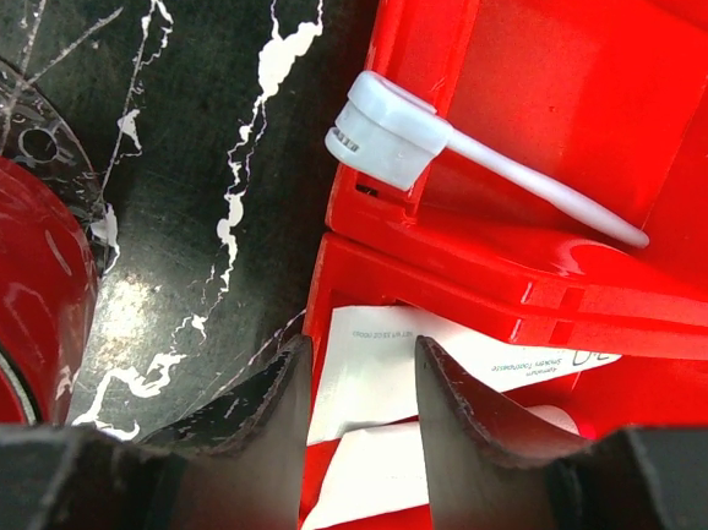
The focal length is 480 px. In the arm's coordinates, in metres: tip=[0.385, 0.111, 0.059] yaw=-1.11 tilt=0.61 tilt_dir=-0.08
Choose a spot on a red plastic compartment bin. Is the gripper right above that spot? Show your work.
Red plastic compartment bin: at (526, 64)
Going straight down, the gripper lands at: (365, 350)
Gap right in the image ~ 0.082 m
Gap up in the image ~ 0.087 m
Image right, in the arm's axes = (cos(yaw), sin(yaw)) = (cos(-1.11), sin(-1.11)) = (0.445, -0.896)
Image up, in the arm's axes = (-sin(yaw), cos(yaw)) = (0.896, 0.445)
Move = gap right * image right + gap up * image up = 0.082 * (0.445, -0.896) + 0.087 * (0.896, 0.445) = (0.114, -0.035) m
Goal = tip + move = (0.385, 0.111) + (0.114, -0.035) = (0.499, 0.076) m
Length of the move = sqrt(0.114**2 + (-0.035)**2) = 0.119 m
Lined up (within 0.02 m)? 0.119 >= 0.02, so no
